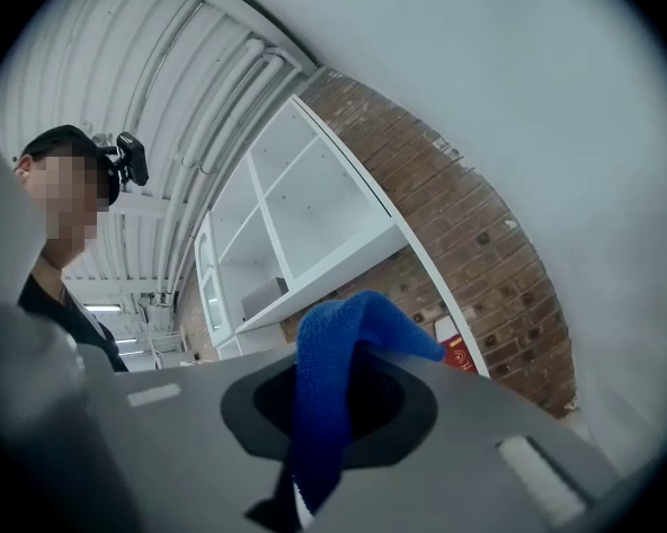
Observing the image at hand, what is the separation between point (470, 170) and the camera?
42.6 centimetres

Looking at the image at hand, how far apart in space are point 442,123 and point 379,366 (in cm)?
70.6

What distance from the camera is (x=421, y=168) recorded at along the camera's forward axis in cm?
51.7

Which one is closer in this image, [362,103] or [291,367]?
[291,367]

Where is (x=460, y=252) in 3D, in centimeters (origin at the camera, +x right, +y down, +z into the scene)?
(40.1, -4.0, 46.3)

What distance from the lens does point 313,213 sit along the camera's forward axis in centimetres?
68.8

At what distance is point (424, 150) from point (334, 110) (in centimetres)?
58.0

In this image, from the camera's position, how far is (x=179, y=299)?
2.626 meters

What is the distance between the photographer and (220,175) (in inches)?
45.80

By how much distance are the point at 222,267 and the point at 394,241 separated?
28.92 inches

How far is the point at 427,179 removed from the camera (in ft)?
1.673

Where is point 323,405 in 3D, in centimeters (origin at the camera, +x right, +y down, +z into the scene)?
(-0.5, 6.7, 7.0)

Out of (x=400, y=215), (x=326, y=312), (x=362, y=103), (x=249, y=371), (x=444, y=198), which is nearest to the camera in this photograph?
(x=249, y=371)

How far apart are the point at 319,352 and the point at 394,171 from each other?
0.681 m

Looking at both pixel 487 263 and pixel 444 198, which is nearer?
pixel 487 263

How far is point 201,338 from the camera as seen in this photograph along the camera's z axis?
1.853 m

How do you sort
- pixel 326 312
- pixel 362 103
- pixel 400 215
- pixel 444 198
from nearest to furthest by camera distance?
pixel 326 312, pixel 400 215, pixel 444 198, pixel 362 103

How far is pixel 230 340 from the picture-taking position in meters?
0.635

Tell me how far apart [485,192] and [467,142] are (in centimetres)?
16.6

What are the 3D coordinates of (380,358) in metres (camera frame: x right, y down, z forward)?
(0.024, 0.047, 0.079)

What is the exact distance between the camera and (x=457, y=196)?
458 mm

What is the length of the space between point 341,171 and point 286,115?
1.117ft

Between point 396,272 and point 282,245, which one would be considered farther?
point 396,272
